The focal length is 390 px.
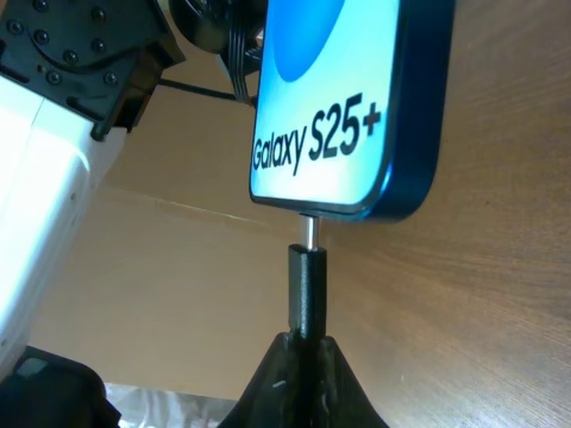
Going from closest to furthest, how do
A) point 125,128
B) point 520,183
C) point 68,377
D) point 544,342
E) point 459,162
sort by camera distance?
point 125,128 < point 544,342 < point 68,377 < point 520,183 < point 459,162

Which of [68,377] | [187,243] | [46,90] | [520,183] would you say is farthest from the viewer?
[187,243]

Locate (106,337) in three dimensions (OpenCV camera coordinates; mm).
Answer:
(-375, 259, 837)

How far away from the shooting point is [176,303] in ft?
2.805

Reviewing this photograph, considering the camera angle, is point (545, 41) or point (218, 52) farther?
point (545, 41)

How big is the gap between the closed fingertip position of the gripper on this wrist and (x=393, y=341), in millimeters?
416

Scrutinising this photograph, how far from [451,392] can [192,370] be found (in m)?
0.654

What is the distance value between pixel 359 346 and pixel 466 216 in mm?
270

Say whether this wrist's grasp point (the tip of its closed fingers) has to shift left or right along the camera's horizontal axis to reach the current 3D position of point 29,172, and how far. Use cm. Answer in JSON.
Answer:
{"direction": "left", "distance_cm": 13.7}

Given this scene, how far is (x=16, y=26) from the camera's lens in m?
0.187

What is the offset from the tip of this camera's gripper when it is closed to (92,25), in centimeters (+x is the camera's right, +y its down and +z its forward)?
(-9.8, -12.4, 9.3)

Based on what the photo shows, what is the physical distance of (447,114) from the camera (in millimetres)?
463

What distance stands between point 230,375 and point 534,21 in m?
0.841

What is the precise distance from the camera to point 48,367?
0.285 metres

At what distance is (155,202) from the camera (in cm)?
83.9

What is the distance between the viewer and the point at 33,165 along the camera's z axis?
204mm

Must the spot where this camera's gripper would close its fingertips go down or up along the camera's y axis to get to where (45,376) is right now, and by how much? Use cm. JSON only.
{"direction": "down", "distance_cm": 7.9}

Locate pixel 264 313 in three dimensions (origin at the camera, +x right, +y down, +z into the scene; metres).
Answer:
(-0.045, 0.226, 0.885)

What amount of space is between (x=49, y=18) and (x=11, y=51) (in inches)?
0.97

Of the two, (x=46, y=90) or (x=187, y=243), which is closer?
(x=46, y=90)

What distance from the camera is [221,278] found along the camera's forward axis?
86.7 centimetres

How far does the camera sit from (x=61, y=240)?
0.229 meters

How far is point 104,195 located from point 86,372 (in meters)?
0.593

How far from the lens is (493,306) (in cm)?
32.1

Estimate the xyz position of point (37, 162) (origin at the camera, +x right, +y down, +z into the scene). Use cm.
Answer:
(-12.6, -2.6, 20.4)

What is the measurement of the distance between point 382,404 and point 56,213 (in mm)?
416
